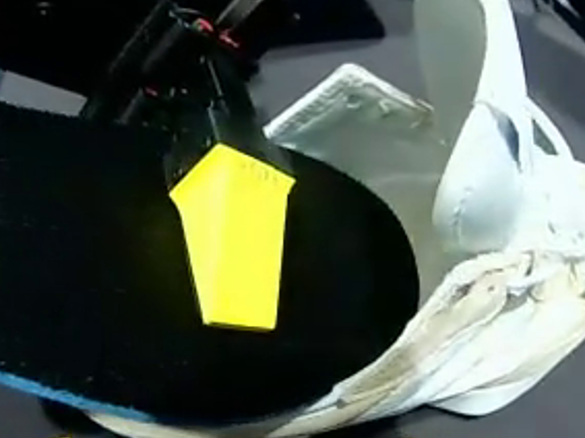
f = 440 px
Depth to point (528, 50), please. [millimeters] Number only.
=> 355
Camera-wise, point (300, 226) or point (120, 213), which is closer?
=> point (120, 213)
Please determine how far apart point (284, 292) and point (125, 313) are. [millimeters] Number only.
=> 42
Could you tell me how far apart point (120, 213) and point (197, 15) really are, in millimeters? Number only.
=> 78
